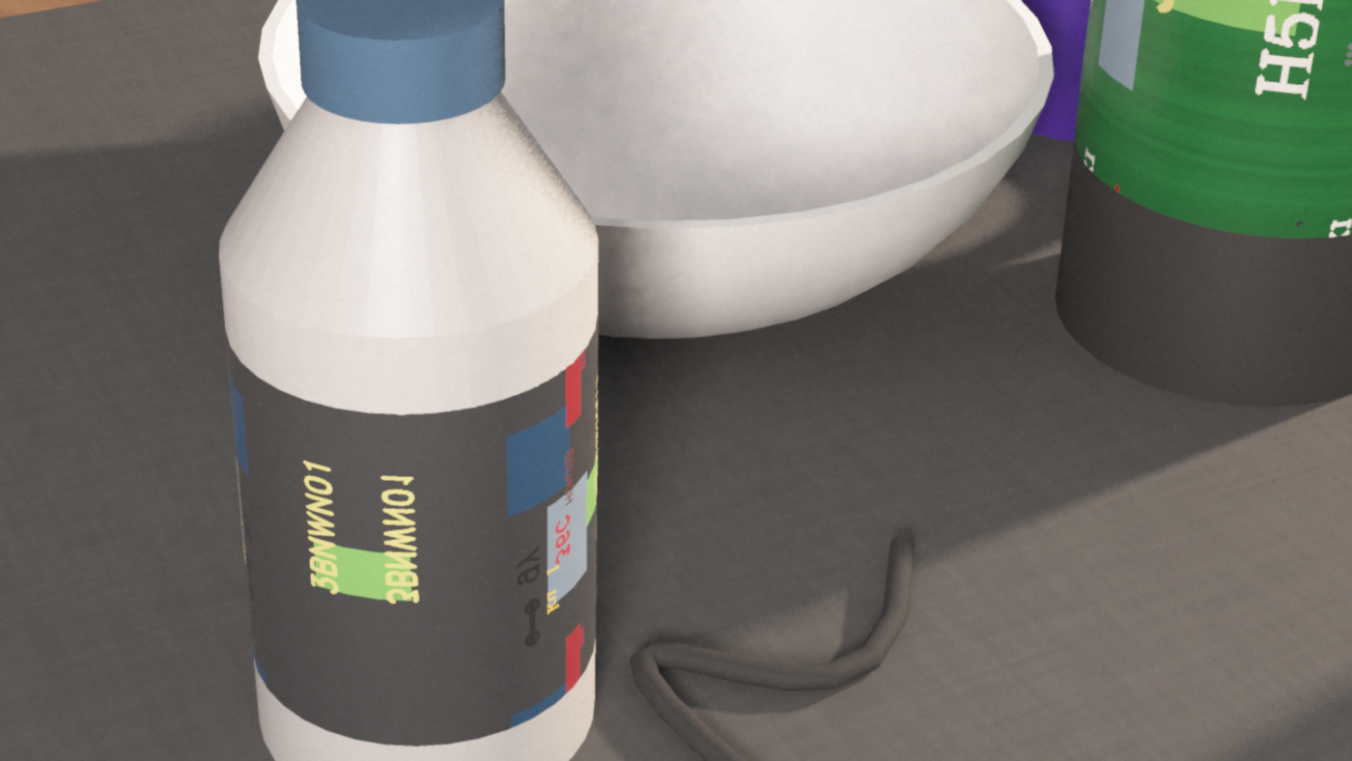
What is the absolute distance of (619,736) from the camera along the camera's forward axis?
423mm

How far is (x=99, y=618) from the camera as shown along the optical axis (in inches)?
17.58

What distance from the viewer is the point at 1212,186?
1.614 ft

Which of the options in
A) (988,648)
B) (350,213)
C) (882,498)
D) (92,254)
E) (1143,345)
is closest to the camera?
(350,213)

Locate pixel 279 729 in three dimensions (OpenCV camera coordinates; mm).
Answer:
(-65, 58, 409)

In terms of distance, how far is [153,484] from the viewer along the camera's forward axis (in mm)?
482

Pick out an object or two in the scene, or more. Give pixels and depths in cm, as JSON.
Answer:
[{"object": "bowl", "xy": [757, 140], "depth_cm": 59.8}]

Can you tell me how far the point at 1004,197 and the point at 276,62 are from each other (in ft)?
0.578

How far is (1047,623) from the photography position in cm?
45.2

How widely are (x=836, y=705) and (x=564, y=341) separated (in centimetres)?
9.7

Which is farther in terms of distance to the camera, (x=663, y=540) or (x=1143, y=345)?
(x=1143, y=345)

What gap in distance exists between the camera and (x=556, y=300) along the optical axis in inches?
14.42

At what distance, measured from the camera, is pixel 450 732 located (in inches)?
15.59

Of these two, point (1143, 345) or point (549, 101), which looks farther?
point (549, 101)

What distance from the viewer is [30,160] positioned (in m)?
0.595

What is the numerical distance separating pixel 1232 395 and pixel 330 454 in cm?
22.1

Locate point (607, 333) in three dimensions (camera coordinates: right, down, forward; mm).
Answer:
(-14, -10, 509)

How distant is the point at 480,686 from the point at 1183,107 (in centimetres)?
19.1
